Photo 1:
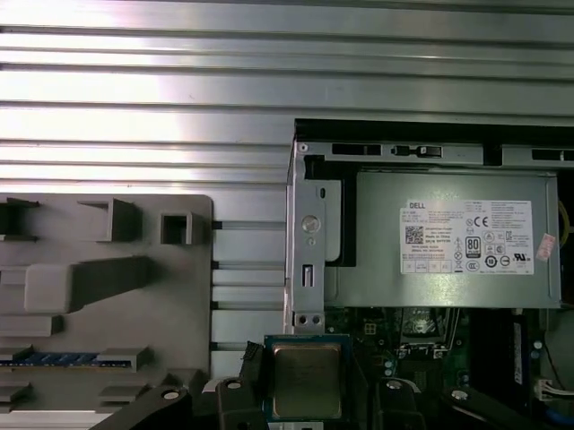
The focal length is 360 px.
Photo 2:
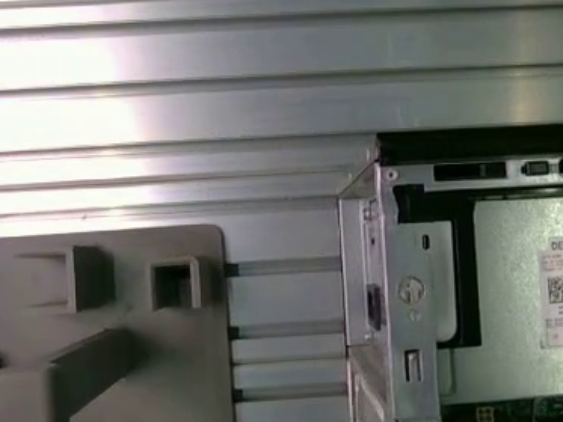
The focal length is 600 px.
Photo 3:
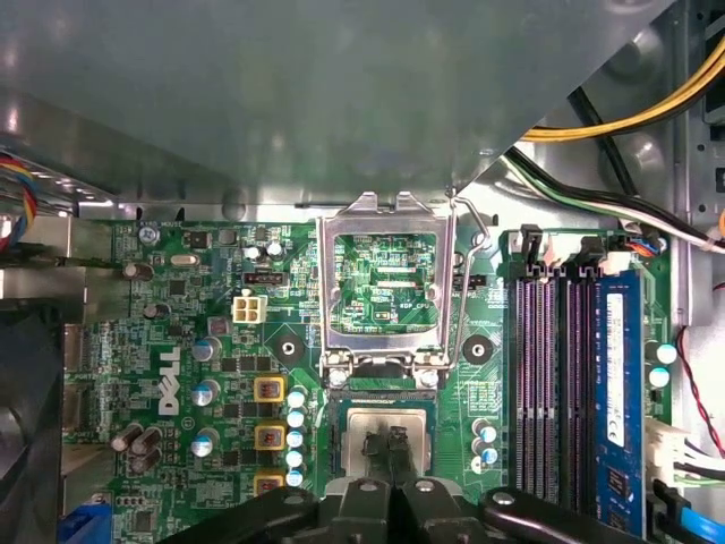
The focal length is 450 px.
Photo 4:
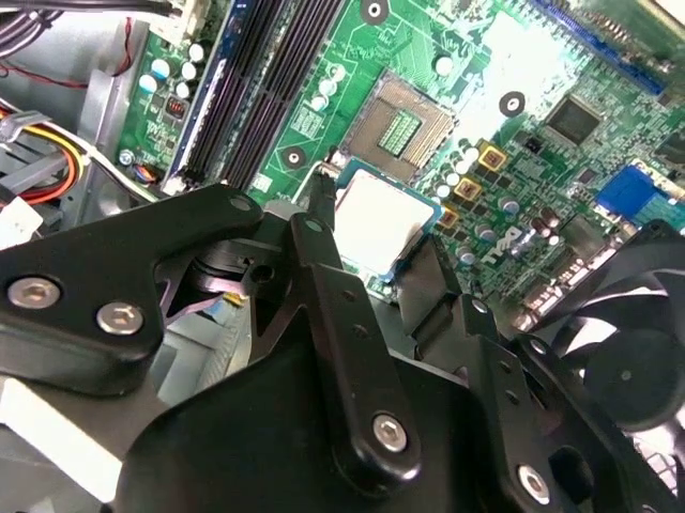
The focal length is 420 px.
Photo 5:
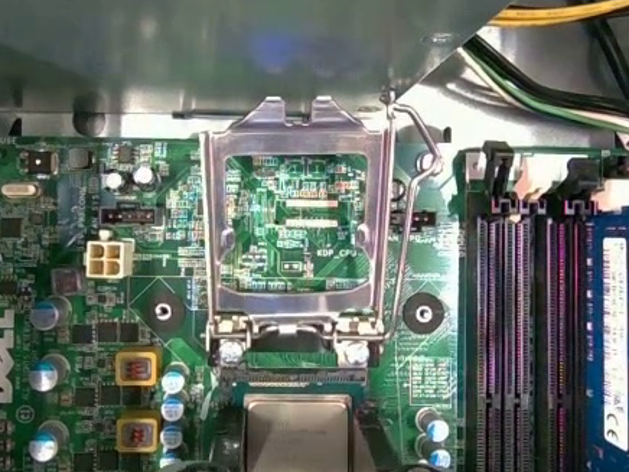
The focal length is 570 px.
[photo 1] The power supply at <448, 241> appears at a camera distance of 20 centimeters.
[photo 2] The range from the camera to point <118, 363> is 35 centimeters.
